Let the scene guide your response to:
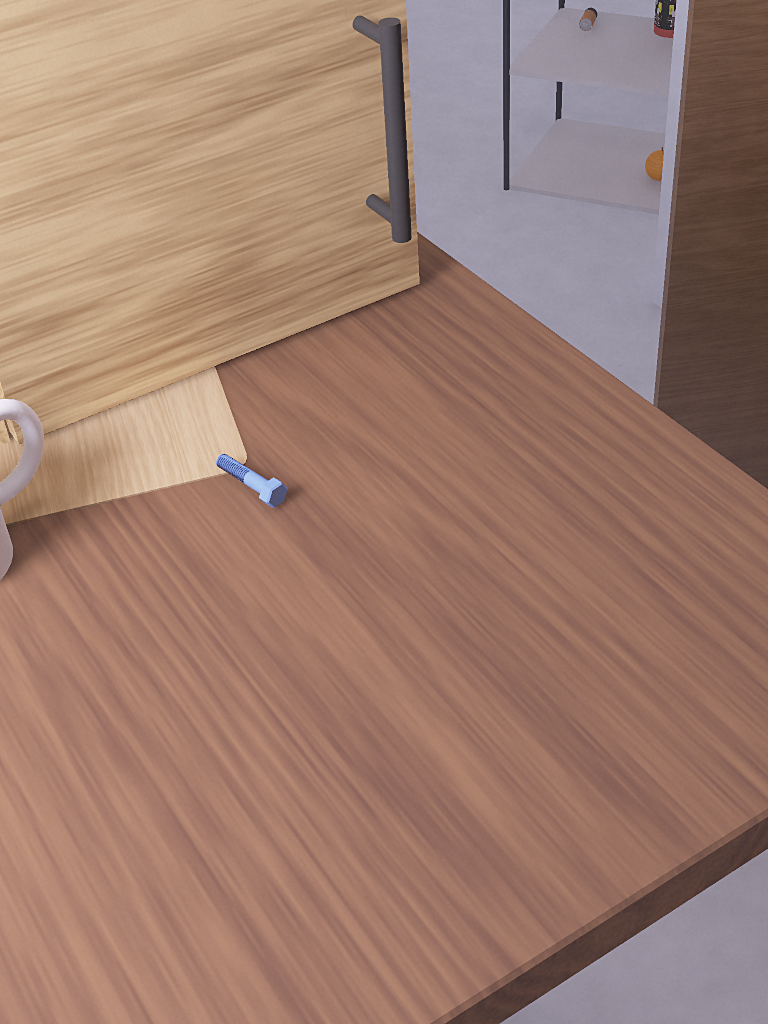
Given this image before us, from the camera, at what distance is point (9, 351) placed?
0.70m

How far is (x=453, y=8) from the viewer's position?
3.40 metres

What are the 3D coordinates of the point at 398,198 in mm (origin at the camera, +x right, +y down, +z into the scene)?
(8, -168, 739)

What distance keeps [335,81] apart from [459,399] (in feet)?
0.59

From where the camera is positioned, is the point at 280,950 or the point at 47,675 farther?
the point at 47,675

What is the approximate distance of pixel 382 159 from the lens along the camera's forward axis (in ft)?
2.50

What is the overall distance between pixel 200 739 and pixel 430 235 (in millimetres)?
2110

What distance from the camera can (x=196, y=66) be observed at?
2.199ft

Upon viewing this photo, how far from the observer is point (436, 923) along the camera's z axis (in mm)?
509

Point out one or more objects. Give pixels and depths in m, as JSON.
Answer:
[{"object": "bolt", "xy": [254, 480], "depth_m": 0.689}]

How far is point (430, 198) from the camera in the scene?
8.848 ft

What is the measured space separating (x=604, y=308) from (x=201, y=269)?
172.1 centimetres

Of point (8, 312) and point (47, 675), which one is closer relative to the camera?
point (47, 675)

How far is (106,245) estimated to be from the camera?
0.70m

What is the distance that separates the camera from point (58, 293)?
27.43 inches

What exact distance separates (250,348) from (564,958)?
404 millimetres

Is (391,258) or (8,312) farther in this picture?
(391,258)

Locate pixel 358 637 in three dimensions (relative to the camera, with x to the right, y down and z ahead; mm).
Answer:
(-11, 56, 619)
